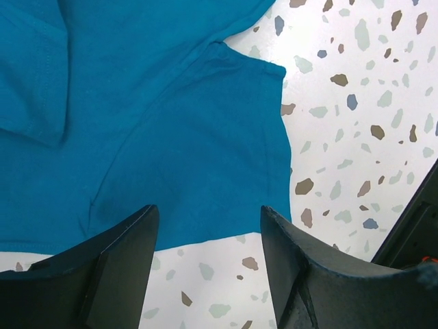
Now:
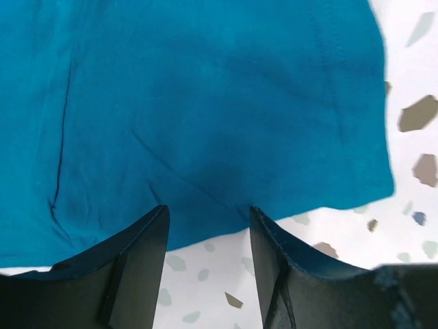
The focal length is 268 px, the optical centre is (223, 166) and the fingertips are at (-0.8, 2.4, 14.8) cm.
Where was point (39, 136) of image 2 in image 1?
[98, 157]
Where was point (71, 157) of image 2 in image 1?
[113, 174]
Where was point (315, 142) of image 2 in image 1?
[255, 192]
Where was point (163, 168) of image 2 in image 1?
[169, 192]
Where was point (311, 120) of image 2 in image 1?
[255, 179]
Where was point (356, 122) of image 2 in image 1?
[276, 184]
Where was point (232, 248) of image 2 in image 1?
[195, 255]
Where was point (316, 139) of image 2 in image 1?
[256, 190]
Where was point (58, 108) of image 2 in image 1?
[117, 144]
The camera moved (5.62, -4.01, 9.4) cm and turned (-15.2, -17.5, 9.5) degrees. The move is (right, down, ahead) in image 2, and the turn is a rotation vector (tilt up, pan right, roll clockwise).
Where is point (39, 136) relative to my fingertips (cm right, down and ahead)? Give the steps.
Match in image 1: (98, 157)
Lens distortion: small
Corrected for the turn = (98, 157) rotated by (15.2, 17.5, -9.5) degrees = (180, 101)
Shift in x = 180 - 39 = 141 px
Pixels from centre = 180 - 223 = -43 px
Depth = (focal length × move right - pixels from centre × move ahead) / shift = (268 × 5.62 - (-43) × 9.4) / 141 = (1506.16 - (-404.2)) / 141 = 1910.36 / 141 = 13.5 cm
Right of the camera ≈ -9.4 cm
Down from the camera ≈ -1.6 cm
Offset = (right, down, depth) - fingertips = (-9.4, -1.6, 13.5) - (-0.8, 2.4, 14.8) = (-8.6, -4.0, -1.3) cm
Is that point where the fingertips would close? no
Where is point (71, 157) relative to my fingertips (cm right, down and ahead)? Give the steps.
Match in image 1: (113, 174)
Lens distortion: small
Corrected for the turn = (113, 174) rotated by (15.2, 17.5, -9.5) degrees = (196, 114)
Shift in x = 196 - 71 = 125 px
Pixels from centre = 196 - 223 = -27 px
Depth = (focal length × move right - pixels from centre × move ahead) / shift = (268 × 5.62 - (-27) × 9.4) / 125 = (1506.16 - (-253.8)) / 125 = 1759.96 / 125 = 14.1 cm
Right of the camera = (x - centre x) × depth / focal length = (71 - 223) × 14.1 / 268 = -8.0 cm
Down from the camera = (y - centre y) × depth / focal length = (157 - 166) × 14.1 / 268 = -0.5 cm
Offset = (right, down, depth) - fingertips = (-8.0, -0.5, 14.1) - (-0.8, 2.4, 14.8) = (-7.2, -2.9, -0.7) cm
Is that point where the fingertips would close? no
